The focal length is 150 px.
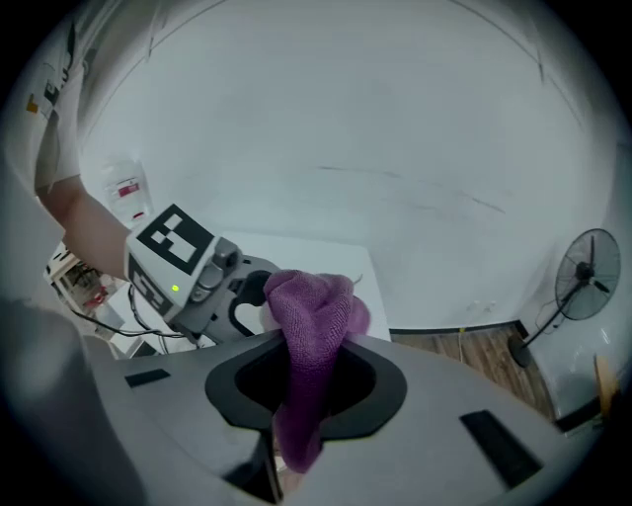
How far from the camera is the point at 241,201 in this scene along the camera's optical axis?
2.082ft

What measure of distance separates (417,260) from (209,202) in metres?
1.11

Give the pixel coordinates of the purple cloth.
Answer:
(311, 321)

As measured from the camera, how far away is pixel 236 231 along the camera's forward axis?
71.6cm

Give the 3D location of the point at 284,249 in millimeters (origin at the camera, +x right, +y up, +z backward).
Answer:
(-127, 16, -603)

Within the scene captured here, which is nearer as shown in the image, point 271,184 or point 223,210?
point 271,184

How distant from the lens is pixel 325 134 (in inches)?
18.34

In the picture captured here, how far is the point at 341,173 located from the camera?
53.3 cm

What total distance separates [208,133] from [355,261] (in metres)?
0.86

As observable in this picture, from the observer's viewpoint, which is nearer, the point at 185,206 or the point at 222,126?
the point at 222,126

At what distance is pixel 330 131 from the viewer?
458 mm

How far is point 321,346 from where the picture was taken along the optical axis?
0.07m

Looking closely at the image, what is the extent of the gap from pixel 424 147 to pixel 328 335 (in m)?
0.71

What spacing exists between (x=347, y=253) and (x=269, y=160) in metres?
0.50

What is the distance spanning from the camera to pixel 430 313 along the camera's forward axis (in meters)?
0.88

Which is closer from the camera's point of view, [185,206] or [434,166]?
[434,166]

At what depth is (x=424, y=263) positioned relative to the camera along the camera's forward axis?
0.69 meters

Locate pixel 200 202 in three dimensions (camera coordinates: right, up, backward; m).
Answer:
(-0.608, 0.272, -0.654)
